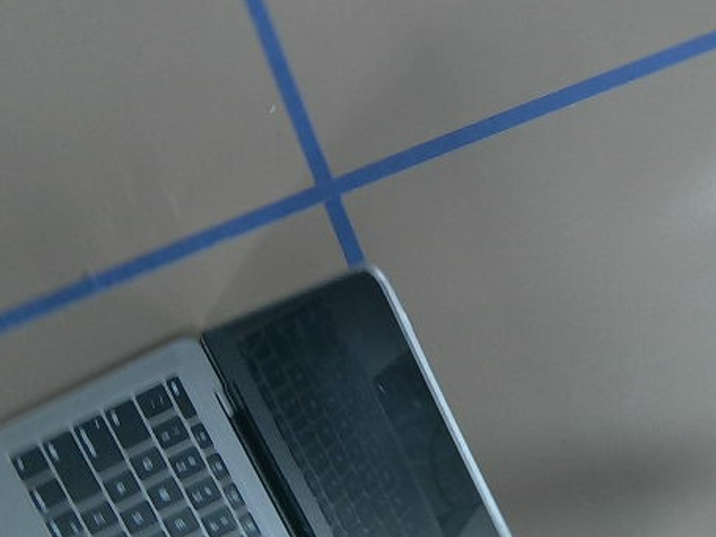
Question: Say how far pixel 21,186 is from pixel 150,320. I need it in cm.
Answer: 10.0 cm.

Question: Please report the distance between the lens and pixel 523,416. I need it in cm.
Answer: 42.4 cm.

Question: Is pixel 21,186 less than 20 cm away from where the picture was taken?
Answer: Nope.

